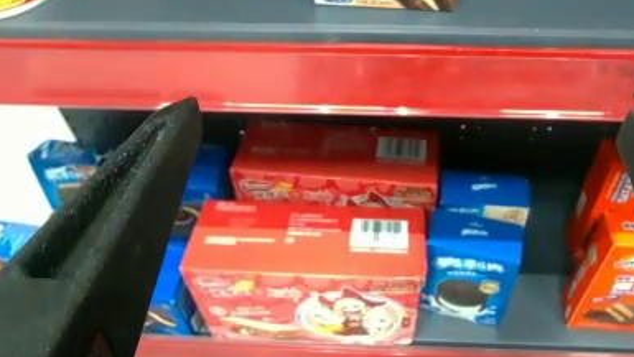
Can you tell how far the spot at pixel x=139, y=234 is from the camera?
9.5 cm

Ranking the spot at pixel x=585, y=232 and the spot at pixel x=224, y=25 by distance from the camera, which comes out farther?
the spot at pixel x=585, y=232

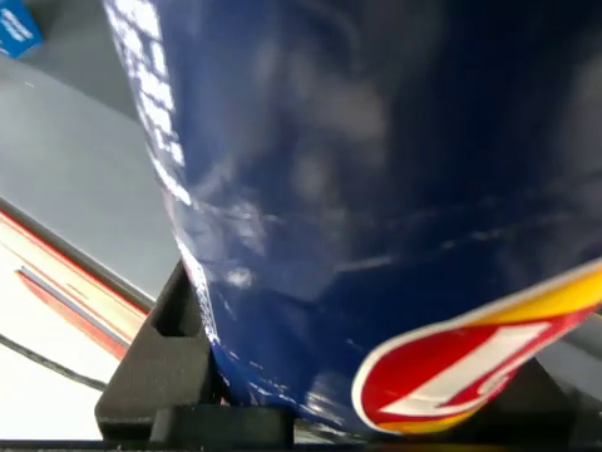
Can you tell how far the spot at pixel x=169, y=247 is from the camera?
32.6 cm

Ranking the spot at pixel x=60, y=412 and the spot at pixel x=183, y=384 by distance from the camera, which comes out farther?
the spot at pixel x=60, y=412

